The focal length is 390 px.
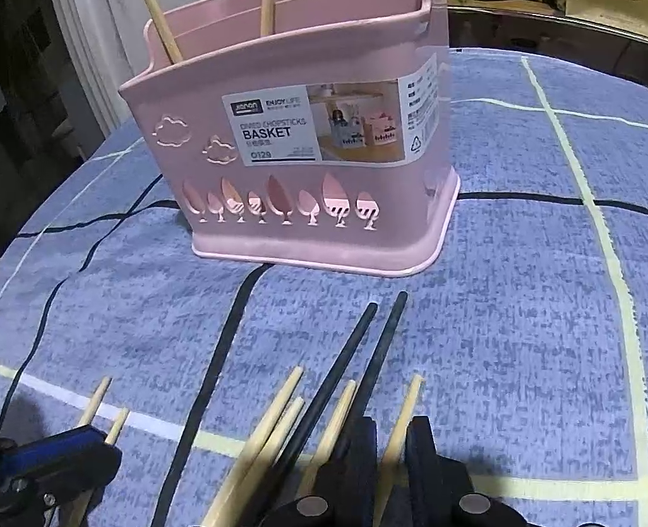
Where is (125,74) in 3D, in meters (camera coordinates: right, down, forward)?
(-0.622, -0.597, 0.980)

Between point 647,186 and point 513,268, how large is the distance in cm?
13.5

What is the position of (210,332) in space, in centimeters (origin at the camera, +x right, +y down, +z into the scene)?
(-5.3, 3.0, 17.4)

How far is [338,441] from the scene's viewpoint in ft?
0.397

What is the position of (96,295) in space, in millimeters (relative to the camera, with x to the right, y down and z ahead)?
(-151, 14, 224)

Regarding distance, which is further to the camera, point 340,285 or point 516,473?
point 340,285

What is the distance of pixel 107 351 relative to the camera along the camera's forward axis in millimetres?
185

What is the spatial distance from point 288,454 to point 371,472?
0.046 metres

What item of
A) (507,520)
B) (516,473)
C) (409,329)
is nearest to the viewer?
(507,520)

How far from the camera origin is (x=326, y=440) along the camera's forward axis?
12.3 centimetres

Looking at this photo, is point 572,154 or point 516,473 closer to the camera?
point 516,473

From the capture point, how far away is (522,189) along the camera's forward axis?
0.654 feet

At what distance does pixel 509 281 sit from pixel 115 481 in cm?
19.0

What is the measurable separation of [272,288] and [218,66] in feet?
0.339

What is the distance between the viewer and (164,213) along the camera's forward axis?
0.895ft

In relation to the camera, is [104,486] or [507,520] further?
[104,486]

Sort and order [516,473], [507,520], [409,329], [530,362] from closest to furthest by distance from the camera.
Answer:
[507,520] → [516,473] → [530,362] → [409,329]

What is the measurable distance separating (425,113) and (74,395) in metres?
0.215

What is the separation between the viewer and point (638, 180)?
0.617ft

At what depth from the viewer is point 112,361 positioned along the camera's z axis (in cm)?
17.9

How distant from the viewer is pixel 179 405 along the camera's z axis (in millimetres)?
149

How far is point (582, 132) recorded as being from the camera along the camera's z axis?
0.244 meters

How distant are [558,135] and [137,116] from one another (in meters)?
0.276
